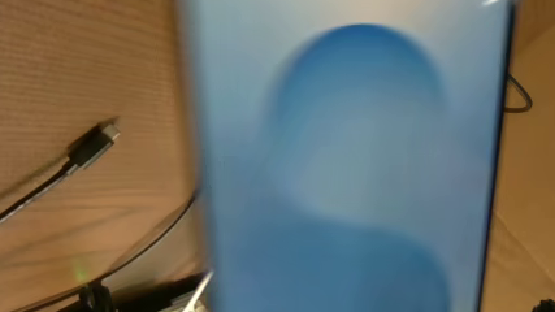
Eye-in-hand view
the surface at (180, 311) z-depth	59.7 cm
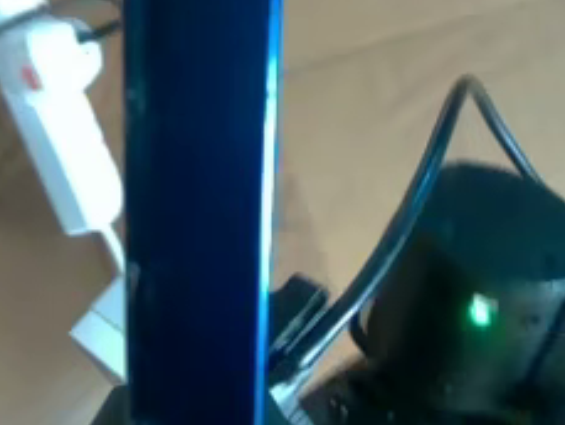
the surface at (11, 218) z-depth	52.9 cm
